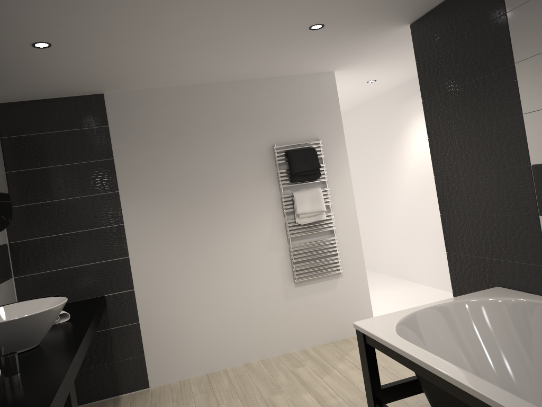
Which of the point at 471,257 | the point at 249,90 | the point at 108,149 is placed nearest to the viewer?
the point at 471,257

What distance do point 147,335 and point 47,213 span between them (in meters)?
1.30

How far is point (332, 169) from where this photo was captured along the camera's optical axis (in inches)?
176

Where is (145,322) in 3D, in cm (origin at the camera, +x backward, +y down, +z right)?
(-398, 114, -107)

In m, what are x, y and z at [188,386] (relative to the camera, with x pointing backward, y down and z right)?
(-3.89, 1.64, -0.69)

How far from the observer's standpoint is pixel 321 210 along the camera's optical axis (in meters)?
4.30

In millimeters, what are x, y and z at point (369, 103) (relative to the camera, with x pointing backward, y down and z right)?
(-6639, -1194, 1389)

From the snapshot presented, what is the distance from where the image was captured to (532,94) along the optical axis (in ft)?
8.12

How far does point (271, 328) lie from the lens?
425 centimetres

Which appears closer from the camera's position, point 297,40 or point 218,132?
point 297,40

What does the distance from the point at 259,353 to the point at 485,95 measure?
284 centimetres

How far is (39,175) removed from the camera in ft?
12.5

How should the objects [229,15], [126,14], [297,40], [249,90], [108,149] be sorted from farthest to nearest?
[249,90] → [108,149] → [297,40] → [229,15] → [126,14]

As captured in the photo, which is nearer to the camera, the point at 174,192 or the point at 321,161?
the point at 174,192

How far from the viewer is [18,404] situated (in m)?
1.76

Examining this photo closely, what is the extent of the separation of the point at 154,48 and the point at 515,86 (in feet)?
7.20

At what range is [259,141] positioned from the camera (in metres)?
4.30

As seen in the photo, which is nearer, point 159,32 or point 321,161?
point 159,32

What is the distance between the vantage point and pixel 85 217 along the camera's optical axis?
3.89 m

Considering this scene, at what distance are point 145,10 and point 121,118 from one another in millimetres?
1684

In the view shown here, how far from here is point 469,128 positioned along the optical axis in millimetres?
2978

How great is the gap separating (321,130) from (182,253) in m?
1.72

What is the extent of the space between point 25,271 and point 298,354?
2.40m
